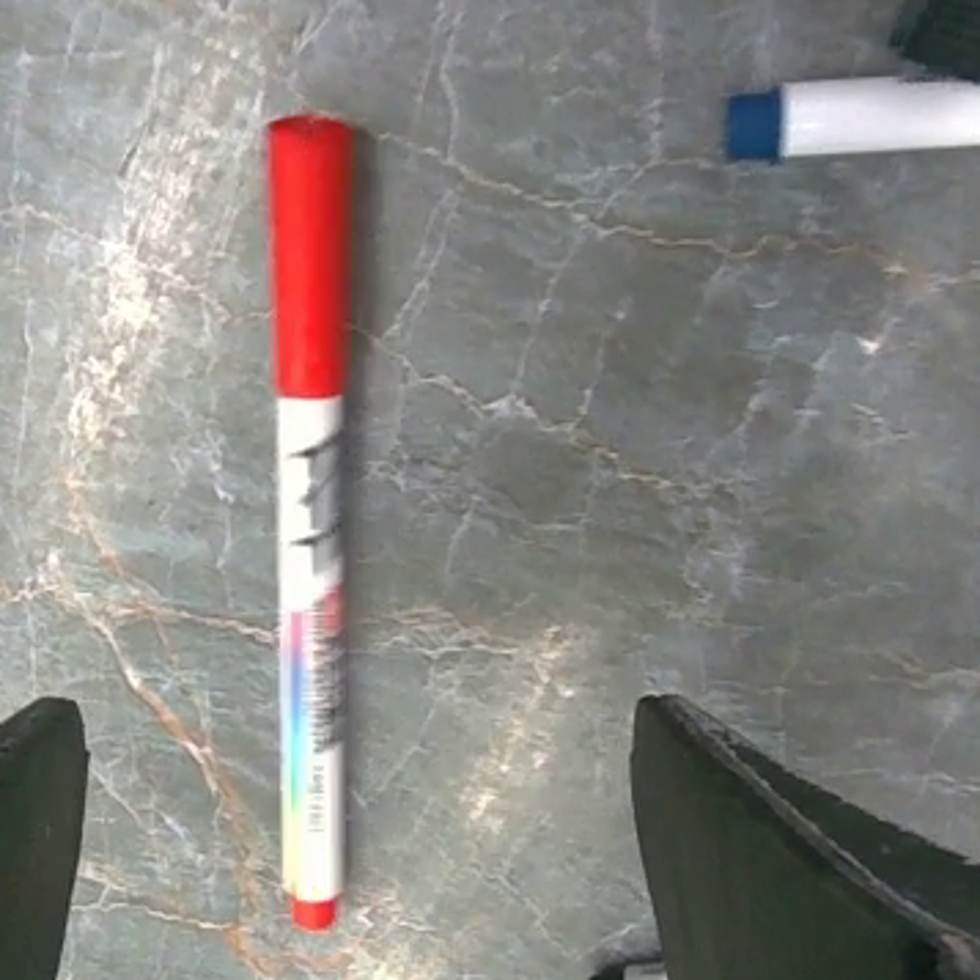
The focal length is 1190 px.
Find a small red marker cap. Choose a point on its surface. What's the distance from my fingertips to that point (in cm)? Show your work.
Where the fingertips would meet: pixel (363, 723), depth: about 14.9 cm
Small red marker cap: pixel (308, 141), depth: about 17.3 cm
Ahead = object depth - fingertip depth = 17.3 - 14.9 = 2.4 cm
Right of the fingertips: about -0.8 cm
Down from the fingertips: about -8.2 cm
Total distance = sqrt(ahead^2 + right^2 + down^2) = sqrt(2.4^2 + (-0.8)^2 + (-8.2)^2) = 8.6 cm
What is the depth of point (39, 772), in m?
0.12
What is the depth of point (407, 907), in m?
0.23
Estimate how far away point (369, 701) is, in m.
0.21
